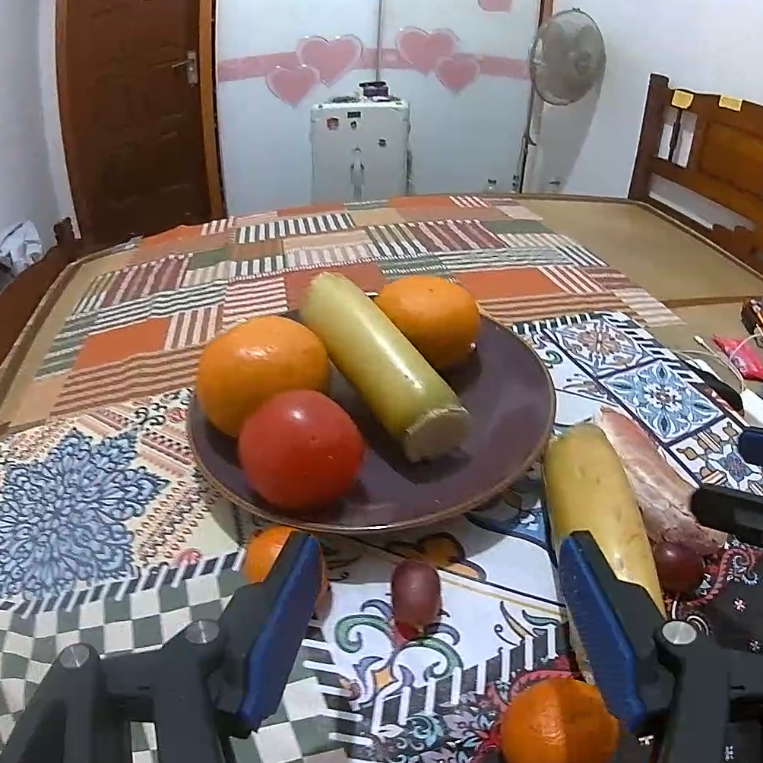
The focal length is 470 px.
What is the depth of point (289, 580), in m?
0.093
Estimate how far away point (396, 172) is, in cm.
156.7
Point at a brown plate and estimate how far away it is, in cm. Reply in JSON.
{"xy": [511, 416], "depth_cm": 24.1}
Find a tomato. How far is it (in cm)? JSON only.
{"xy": [299, 448], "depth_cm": 16.8}
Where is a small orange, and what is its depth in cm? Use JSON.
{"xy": [560, 728], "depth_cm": 11.0}
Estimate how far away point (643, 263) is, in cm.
100.4
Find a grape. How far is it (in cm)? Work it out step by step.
Location: (413, 592)
Opposite edges: (390, 593), (440, 593)
Size in pixels = 440 − 390 = 50 px
Real size ≈ 1.8 cm
Depth = focal length × real size / size in pixels = 470 × 1.8 / 50 = 16.9 cm
